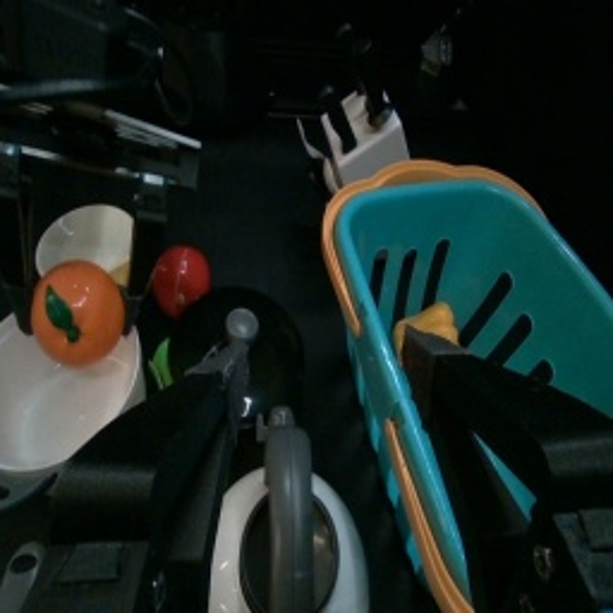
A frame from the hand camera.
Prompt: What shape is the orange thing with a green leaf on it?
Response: Round, like a ball

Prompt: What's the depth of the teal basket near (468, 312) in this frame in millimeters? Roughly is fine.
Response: The depth is 365 mm.

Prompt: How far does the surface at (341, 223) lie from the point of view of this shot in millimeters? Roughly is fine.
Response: Close to 277 mm.

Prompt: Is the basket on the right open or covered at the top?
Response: Open

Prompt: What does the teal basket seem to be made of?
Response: Plastic

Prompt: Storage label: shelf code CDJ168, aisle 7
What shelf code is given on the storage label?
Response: CDJ168

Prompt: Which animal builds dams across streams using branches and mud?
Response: The beaver

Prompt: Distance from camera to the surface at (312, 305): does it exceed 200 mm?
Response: yes

